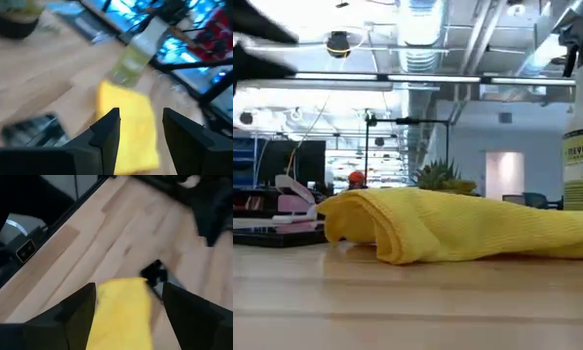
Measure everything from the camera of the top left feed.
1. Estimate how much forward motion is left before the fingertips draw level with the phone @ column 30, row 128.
approximately 11.2 cm
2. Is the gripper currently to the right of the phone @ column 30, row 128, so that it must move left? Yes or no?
yes
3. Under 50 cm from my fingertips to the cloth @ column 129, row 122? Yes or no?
yes
